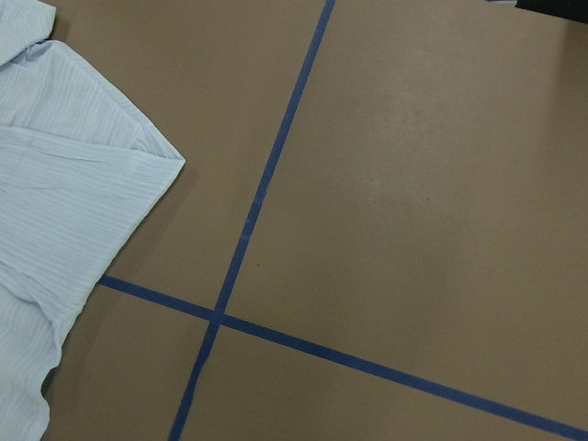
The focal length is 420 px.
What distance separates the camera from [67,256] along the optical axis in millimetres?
401

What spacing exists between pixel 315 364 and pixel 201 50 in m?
0.342

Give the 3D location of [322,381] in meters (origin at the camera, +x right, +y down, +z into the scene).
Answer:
(0.023, 0.142, 0.371)

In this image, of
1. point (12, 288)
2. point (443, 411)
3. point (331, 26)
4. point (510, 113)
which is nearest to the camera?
point (443, 411)

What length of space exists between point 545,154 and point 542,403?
229 mm

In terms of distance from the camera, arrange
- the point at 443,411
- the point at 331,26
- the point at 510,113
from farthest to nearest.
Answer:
the point at 331,26
the point at 510,113
the point at 443,411

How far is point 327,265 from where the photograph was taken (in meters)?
0.396

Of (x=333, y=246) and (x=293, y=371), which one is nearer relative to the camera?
(x=293, y=371)

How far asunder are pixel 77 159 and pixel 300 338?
0.288 meters

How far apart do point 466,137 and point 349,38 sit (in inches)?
6.36

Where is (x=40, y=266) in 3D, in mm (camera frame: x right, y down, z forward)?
(-241, 45, 401)

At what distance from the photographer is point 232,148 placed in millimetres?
429

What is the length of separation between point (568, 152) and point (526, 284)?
0.458ft

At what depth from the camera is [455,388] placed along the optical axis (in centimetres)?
36.5

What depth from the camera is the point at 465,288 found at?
1.265 feet

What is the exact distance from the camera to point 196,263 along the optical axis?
402mm

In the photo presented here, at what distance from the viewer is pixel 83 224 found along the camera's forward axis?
1.352ft

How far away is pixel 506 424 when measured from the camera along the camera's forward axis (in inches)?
14.05

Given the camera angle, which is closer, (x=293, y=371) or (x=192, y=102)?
(x=293, y=371)

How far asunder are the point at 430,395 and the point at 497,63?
334 millimetres

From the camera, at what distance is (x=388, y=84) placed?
43.8 centimetres

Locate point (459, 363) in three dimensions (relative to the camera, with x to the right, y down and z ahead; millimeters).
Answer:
(144, 126, 370)

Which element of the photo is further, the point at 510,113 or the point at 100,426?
the point at 510,113
